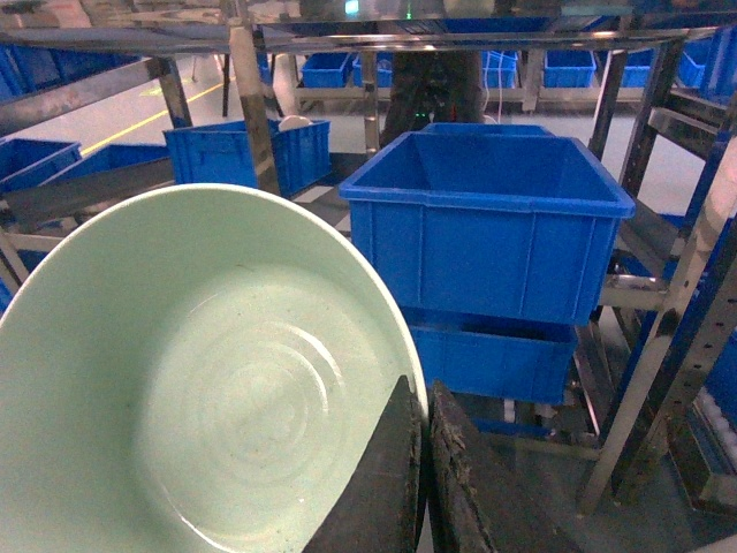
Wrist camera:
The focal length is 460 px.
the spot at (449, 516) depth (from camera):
0.075 m
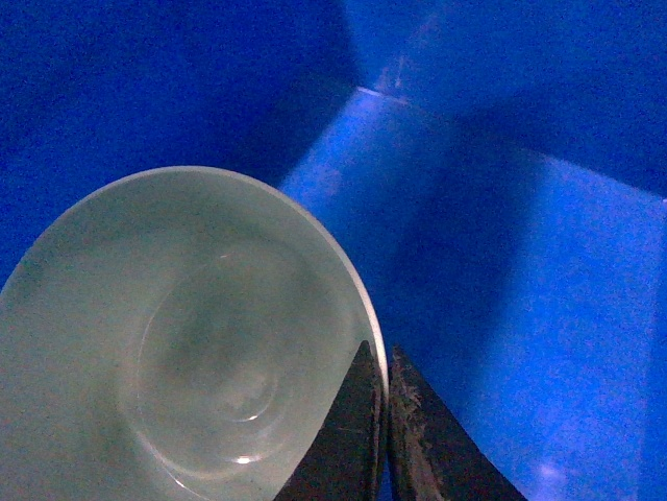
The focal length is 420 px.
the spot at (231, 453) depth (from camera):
0.140 m
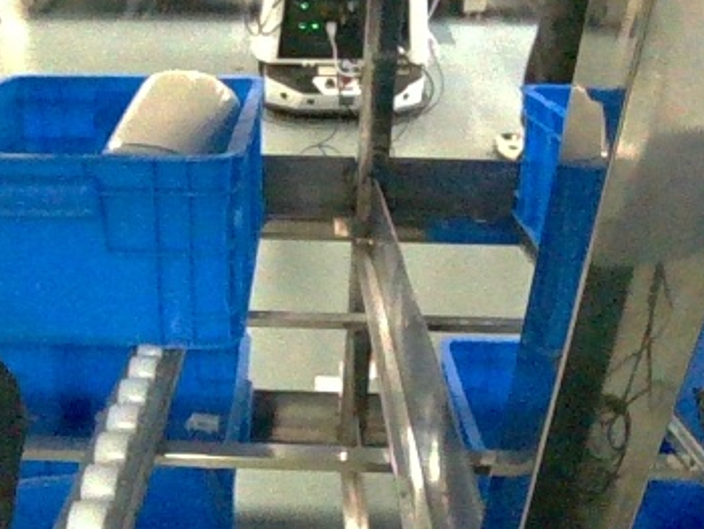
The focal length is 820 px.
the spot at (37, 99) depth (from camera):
0.952 m
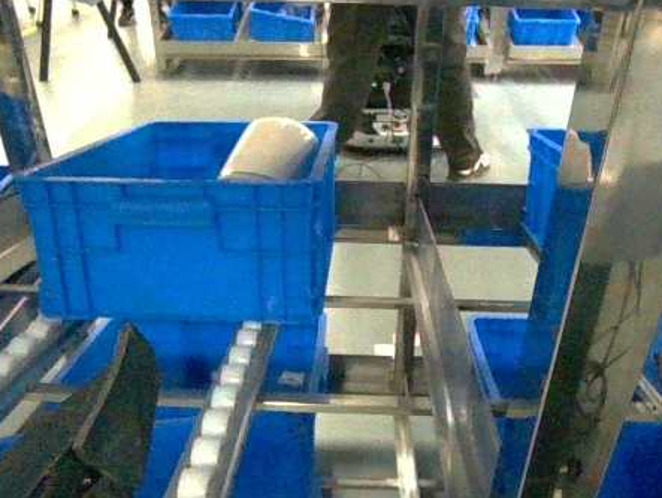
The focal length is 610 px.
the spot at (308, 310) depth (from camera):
0.662 m
